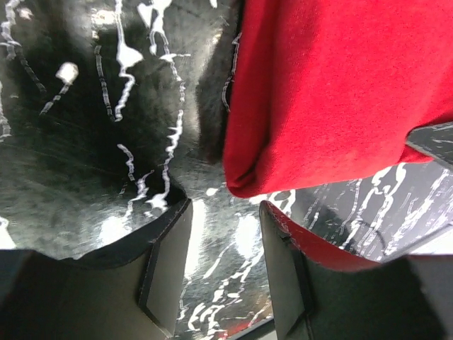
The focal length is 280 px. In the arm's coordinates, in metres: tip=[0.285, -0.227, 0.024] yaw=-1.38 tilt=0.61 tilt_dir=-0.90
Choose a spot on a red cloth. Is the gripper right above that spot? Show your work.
Red cloth: pixel (337, 77)
Going straight down, the gripper lands at: (212, 195)
Error right in the picture ≈ 0.055 m
Error up in the picture ≈ 0.065 m
Picture right, in the arm's axes = (cos(yaw), sin(yaw)) = (cos(-1.38), sin(-1.38)) = (0.190, -0.982)
Picture up, in the arm's axes = (-sin(yaw), cos(yaw)) = (0.982, 0.190)
Move = error right × picture right + error up × picture up = 0.055 × (0.190, -0.982) + 0.065 × (0.982, 0.190) = (0.074, -0.042) m
New position = tip + move = (0.285, -0.227) + (0.074, -0.042) = (0.359, -0.269) m
Distance to move = √(0.074² + (-0.042)²) = 0.085 m
Lined up (within 0.02 m)? 0.085 ≥ 0.02, so no
